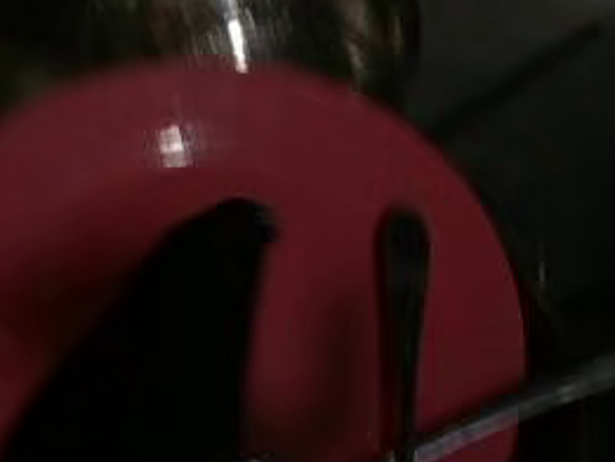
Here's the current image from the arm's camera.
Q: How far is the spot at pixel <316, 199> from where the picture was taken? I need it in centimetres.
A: about 33 centimeters
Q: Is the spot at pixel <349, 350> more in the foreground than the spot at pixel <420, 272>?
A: no
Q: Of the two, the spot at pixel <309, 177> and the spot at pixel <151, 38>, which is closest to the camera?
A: the spot at pixel <309, 177>
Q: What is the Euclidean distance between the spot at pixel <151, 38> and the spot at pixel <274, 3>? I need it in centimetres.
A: about 6 centimeters
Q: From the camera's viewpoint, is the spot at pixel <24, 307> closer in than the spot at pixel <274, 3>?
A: yes
